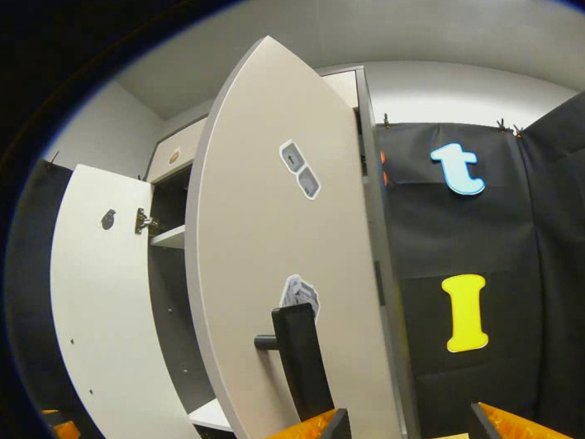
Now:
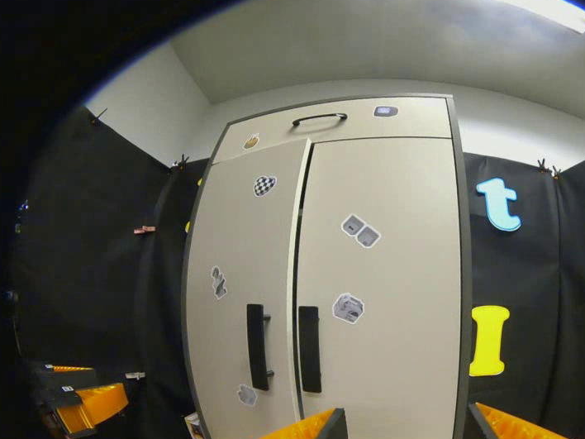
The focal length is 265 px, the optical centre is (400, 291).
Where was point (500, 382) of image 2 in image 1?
[485, 355]
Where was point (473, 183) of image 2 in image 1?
[426, 152]
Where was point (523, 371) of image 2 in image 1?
[510, 342]
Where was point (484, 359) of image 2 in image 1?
[464, 332]
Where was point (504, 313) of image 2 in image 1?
[479, 281]
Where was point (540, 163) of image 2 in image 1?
[500, 123]
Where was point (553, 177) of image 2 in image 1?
[515, 136]
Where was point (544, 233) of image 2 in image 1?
[512, 193]
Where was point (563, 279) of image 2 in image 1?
[540, 240]
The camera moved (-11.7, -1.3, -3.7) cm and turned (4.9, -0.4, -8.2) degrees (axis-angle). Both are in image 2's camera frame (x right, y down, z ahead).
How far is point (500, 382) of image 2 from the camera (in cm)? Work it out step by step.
In image 1: (485, 355)
Lens distortion: too large to triangulate
Depth by eye ≈ 101.0 cm
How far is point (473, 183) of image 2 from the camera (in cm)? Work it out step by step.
In image 1: (426, 152)
Lens distortion: too large to triangulate
Depth by eye ≈ 106.5 cm
